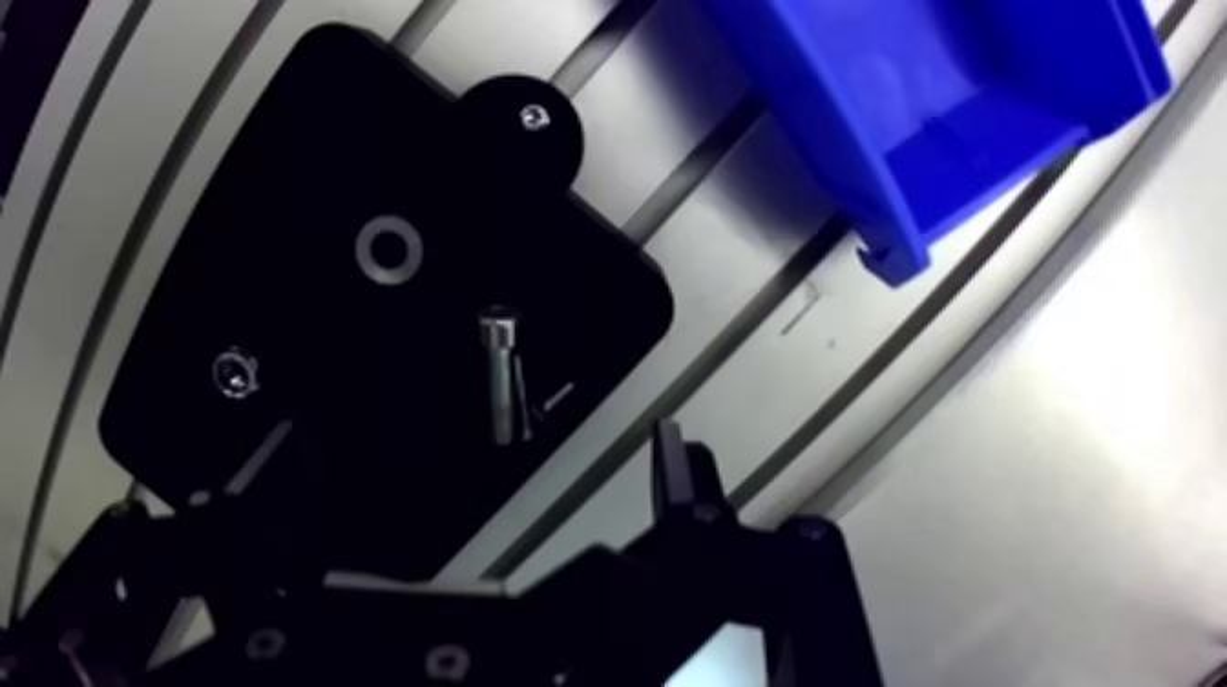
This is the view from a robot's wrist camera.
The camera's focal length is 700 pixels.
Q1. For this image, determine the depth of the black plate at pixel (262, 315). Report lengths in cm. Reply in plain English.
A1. In camera coordinates, the black plate at pixel (262, 315) has a depth of 22.6 cm.

